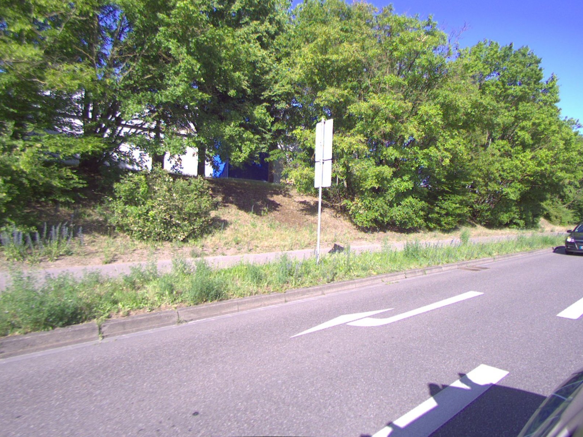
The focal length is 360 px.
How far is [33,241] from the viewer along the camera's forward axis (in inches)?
324

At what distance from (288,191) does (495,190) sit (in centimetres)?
1764

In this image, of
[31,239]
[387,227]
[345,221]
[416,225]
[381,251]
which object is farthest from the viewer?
[416,225]

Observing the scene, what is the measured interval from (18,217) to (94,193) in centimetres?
335

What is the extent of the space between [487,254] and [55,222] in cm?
1381

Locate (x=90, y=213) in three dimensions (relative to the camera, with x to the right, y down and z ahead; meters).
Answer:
(-5.92, -0.14, 10.36)

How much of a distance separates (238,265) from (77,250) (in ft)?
13.4

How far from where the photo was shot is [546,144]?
2639cm

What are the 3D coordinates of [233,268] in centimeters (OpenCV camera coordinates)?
(-123, 102, 755)

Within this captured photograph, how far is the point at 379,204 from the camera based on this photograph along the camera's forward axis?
55.8ft

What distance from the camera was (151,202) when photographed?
9949 millimetres

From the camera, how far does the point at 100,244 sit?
29.3 ft

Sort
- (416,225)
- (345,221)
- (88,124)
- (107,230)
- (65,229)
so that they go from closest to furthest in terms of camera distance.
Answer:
(65,229)
(107,230)
(88,124)
(345,221)
(416,225)

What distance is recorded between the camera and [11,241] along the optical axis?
7452mm

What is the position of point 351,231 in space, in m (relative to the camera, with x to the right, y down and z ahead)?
(2.68, 0.57, 16.60)

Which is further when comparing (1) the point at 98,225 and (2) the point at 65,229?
(1) the point at 98,225

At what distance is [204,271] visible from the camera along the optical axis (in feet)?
23.1

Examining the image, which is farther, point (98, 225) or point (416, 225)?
point (416, 225)

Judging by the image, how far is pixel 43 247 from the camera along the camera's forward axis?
24.3 feet

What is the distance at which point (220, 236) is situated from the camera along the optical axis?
11.4 m

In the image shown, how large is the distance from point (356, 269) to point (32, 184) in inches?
301

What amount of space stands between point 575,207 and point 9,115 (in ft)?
187

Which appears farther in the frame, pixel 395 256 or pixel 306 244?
pixel 306 244
